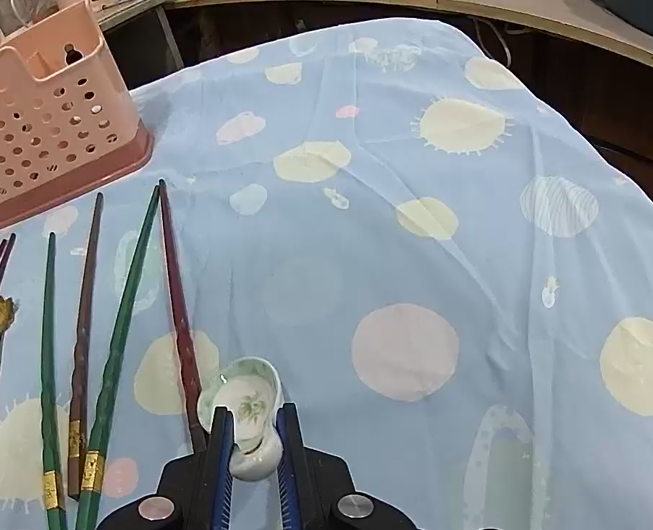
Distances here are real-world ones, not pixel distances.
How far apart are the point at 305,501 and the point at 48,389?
19.0cm

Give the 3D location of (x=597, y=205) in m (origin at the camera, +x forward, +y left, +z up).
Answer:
(0.223, -0.157, 0.037)

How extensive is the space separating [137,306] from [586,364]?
0.228 metres

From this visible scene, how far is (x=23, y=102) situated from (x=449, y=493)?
0.365 m

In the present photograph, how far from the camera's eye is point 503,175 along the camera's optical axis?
0.834ft

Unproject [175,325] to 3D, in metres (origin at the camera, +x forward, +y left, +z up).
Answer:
(0.218, 0.076, -0.030)

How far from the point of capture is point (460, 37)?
0.386 meters

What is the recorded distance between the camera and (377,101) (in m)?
0.336

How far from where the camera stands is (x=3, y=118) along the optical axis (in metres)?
0.270

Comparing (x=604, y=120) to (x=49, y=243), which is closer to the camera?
(x=49, y=243)

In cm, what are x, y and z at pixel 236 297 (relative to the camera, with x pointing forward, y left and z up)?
(22.5, 4.6, -1.6)

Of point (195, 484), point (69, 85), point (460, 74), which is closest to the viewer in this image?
point (195, 484)

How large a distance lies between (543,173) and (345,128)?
0.472 ft

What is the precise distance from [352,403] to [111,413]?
114 millimetres

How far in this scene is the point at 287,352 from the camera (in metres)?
0.197

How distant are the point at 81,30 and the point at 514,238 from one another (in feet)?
1.156

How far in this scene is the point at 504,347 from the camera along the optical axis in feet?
0.589

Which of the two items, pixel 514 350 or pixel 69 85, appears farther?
pixel 69 85

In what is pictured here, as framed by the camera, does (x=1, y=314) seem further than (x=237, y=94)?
No

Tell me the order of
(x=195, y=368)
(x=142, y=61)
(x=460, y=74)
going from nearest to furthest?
(x=195, y=368) → (x=460, y=74) → (x=142, y=61)

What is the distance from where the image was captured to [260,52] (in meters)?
0.437

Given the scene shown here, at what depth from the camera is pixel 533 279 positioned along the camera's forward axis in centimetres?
20.2

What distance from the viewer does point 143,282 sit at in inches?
9.67
